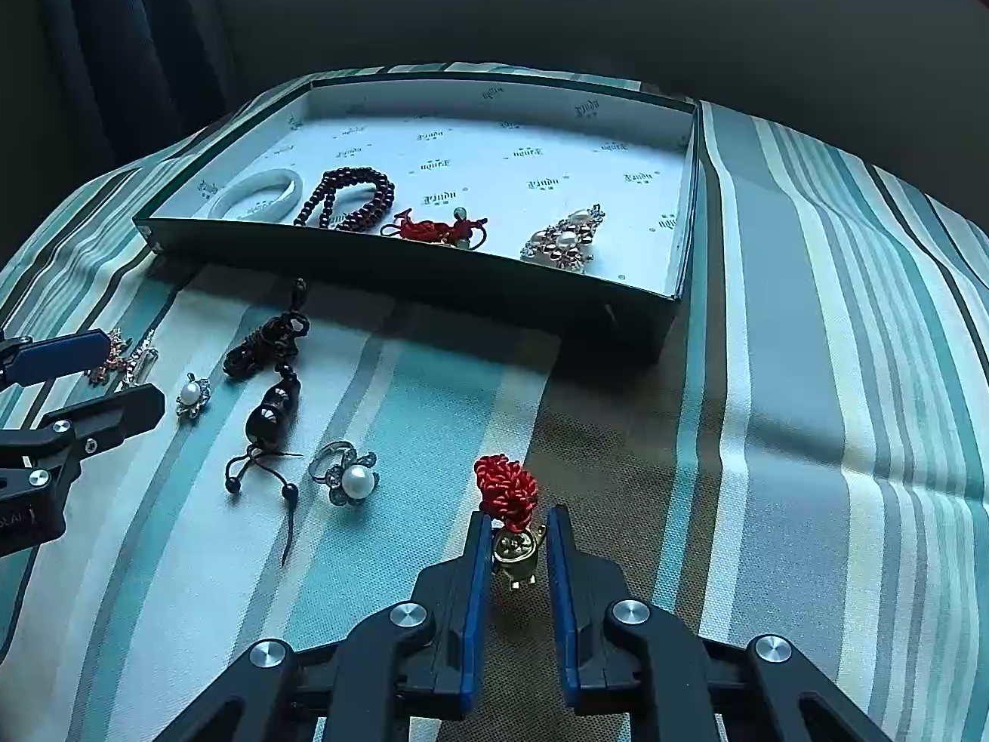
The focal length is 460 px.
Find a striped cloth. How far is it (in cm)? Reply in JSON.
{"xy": [851, 458], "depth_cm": 15.2}
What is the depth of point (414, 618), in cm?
7.3
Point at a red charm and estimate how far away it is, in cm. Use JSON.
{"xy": [507, 489], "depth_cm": 12.1}
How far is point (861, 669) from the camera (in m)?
0.11
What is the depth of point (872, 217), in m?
0.28
